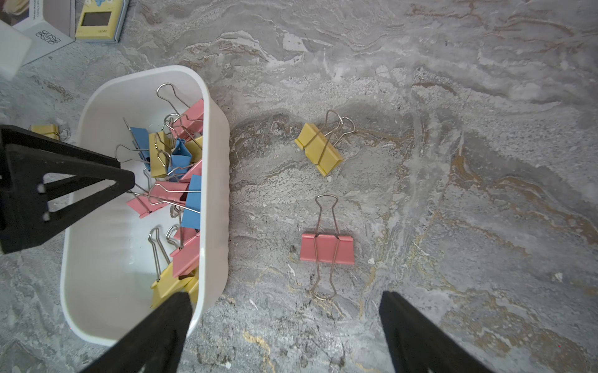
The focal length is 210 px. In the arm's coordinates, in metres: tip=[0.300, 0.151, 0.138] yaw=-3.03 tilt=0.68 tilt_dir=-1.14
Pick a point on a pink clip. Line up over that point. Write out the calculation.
Pink clip: at (327, 249)
Going straight down, the gripper lands at: (316, 261)
Error right in the picture ≈ 0.010 m
Error up in the picture ≈ 0.010 m
Picture right, in the arm's axes = (cos(yaw), sin(yaw)) = (cos(-3.03), sin(-3.03)) = (-0.994, -0.111)
Picture up, in the arm's axes = (-sin(yaw), cos(yaw)) = (0.111, -0.994)
Move = error right × picture right + error up × picture up = 0.010 × (-0.994, -0.111) + 0.010 × (0.111, -0.994) = (-0.009, -0.011) m
Goal = tip + move = (0.300, 0.151) + (-0.009, -0.011) = (0.291, 0.140) m
Length of the move = √((-0.009)² + (-0.011)²) = 0.014 m
Lined up before moving (within 0.02 m)? 0.014 < 0.02, so yes
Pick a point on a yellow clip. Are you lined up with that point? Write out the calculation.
Yellow clip: at (318, 148)
Going straight down, the gripper lands at: (316, 261)
Error right in the picture ≈ 0.005 m
Error up in the picture ≈ 0.104 m
Picture right, in the arm's axes = (cos(yaw), sin(yaw)) = (cos(-3.03), sin(-3.03)) = (-0.994, -0.111)
Picture up, in the arm's axes = (-sin(yaw), cos(yaw)) = (0.111, -0.994)
Move = error right × picture right + error up × picture up = 0.005 × (-0.994, -0.111) + 0.104 × (0.111, -0.994) = (0.007, -0.104) m
Goal = tip + move = (0.300, 0.151) + (0.007, -0.104) = (0.307, 0.047) m
Length of the move = √(0.007² + (-0.104)²) = 0.104 m
Lined up (within 0.02 m)? 0.104 ≥ 0.02, so no
